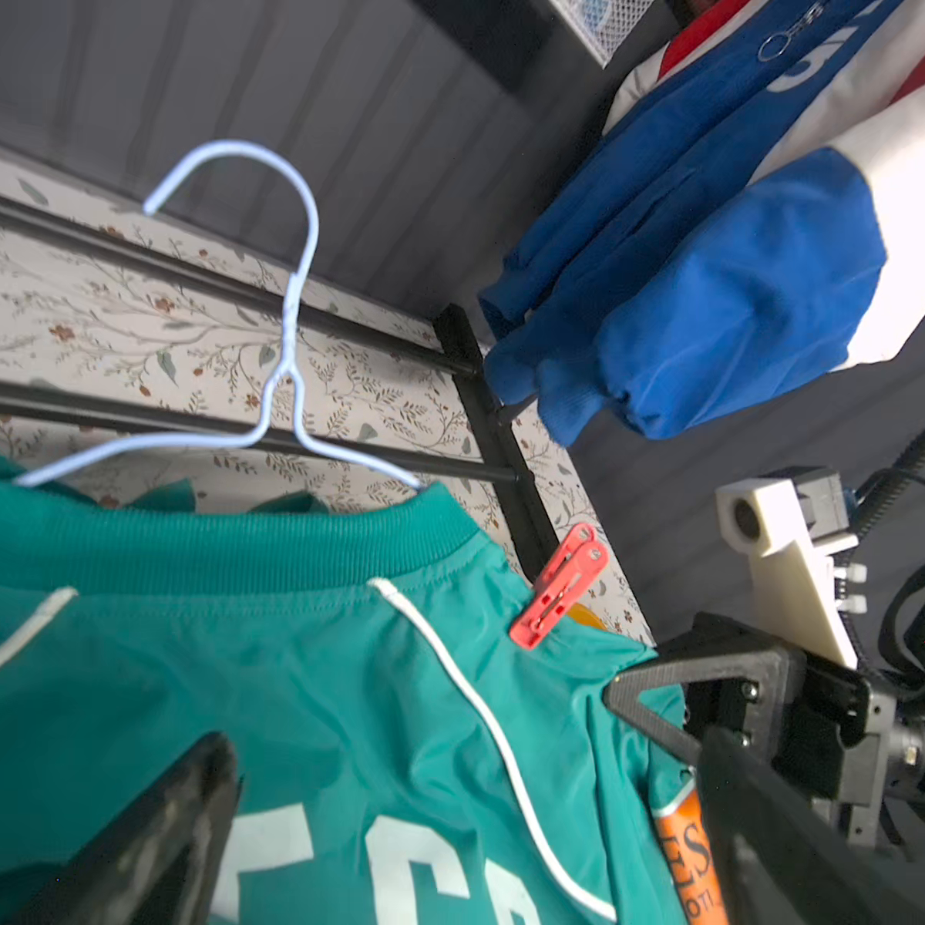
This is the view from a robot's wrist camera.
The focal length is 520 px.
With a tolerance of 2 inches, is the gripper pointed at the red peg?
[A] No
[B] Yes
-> [A] No
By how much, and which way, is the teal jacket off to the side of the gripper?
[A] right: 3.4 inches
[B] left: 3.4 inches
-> [B] left: 3.4 inches
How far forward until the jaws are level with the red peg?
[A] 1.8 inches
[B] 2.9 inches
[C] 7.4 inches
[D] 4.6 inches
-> [D] 4.6 inches
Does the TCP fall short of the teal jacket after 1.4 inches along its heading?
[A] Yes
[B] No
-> [A] Yes
